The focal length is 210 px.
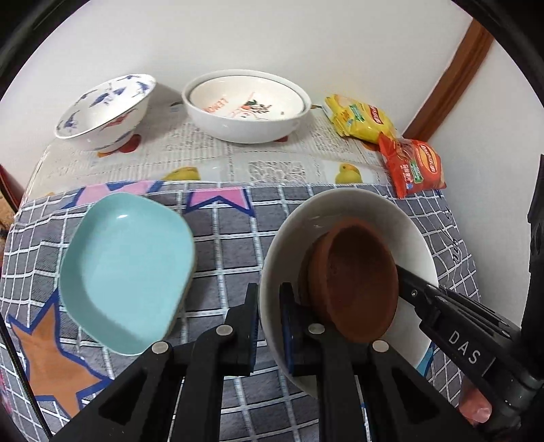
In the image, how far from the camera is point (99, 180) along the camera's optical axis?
8.65 inches

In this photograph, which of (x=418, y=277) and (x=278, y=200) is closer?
(x=418, y=277)

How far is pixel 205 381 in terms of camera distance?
1.98 inches

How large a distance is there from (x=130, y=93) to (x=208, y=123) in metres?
0.207

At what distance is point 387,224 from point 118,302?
0.244 metres

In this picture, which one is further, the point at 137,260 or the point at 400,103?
the point at 400,103

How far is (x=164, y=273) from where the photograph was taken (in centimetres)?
18.0

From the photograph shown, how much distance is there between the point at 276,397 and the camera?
0.525 feet

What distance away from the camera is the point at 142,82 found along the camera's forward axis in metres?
0.233

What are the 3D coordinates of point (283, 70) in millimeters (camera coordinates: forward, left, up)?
(318, -29, 330)

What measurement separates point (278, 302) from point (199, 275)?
0.410ft

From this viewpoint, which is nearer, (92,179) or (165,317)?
(165,317)

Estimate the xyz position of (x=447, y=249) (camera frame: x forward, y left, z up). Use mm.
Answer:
(277, -327, -23)

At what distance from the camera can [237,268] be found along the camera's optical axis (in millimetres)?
210

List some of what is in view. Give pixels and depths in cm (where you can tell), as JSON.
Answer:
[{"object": "wide white bowl", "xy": [244, 109], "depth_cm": 31.7}, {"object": "red snack bag", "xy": [415, 167], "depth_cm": 29.5}, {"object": "pale blue dish", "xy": [125, 275], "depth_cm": 17.2}, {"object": "yellow snack bag", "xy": [360, 118], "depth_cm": 32.2}, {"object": "blue-patterned bowl", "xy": [105, 109]}, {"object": "brown clay dish", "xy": [357, 283], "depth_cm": 12.5}]

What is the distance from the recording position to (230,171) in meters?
0.257

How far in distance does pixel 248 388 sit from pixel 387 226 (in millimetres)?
185

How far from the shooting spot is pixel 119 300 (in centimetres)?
16.1
